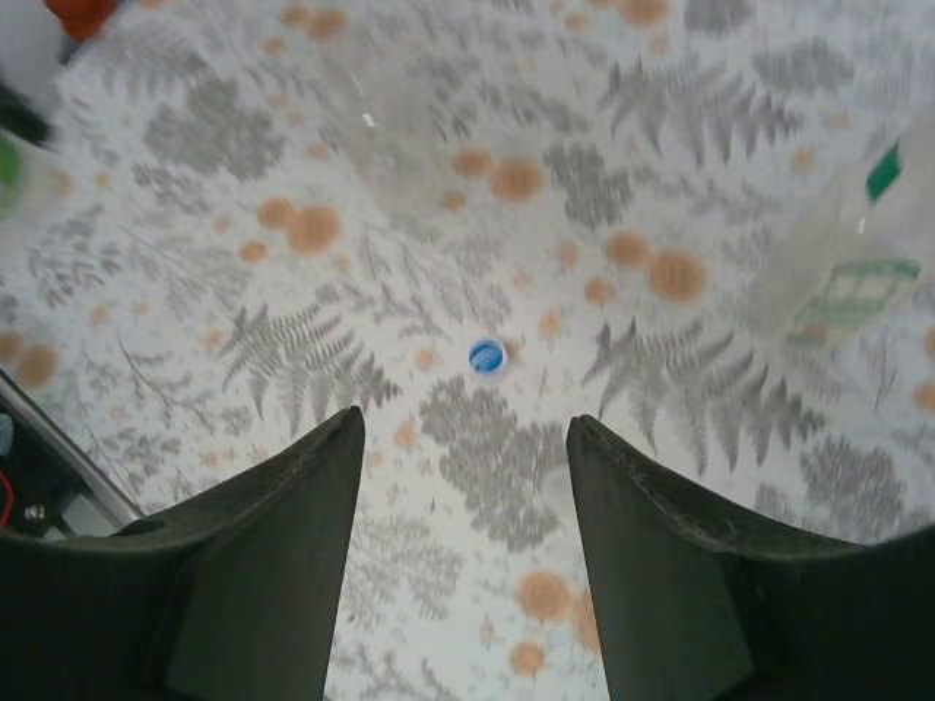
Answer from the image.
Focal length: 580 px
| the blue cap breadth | 27 mm |
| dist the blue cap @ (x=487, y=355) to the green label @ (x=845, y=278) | 217 mm |
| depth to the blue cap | 405 mm |
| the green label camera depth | 288 mm |
